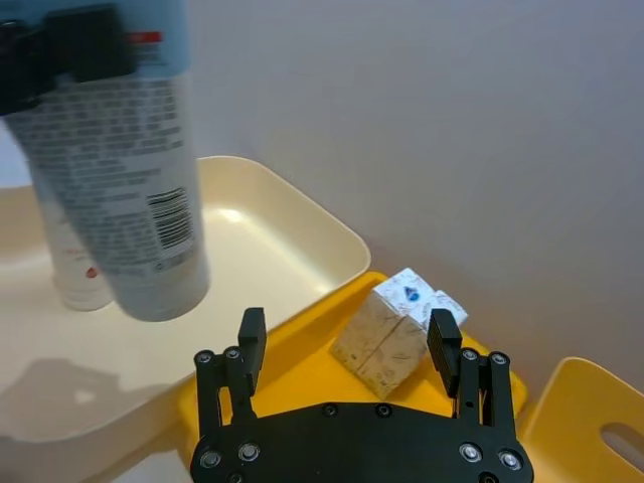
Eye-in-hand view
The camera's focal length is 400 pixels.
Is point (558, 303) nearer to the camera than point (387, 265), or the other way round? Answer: point (558, 303)
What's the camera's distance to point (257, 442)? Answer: about 4.4 inches
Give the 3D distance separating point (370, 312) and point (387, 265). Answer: about 4.1 inches
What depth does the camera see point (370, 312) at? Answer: about 13.5 inches
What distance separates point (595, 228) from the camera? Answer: about 11.9 inches
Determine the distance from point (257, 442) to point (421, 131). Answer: about 12.7 inches
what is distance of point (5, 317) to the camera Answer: about 13.1 inches
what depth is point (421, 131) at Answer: about 14.5 inches
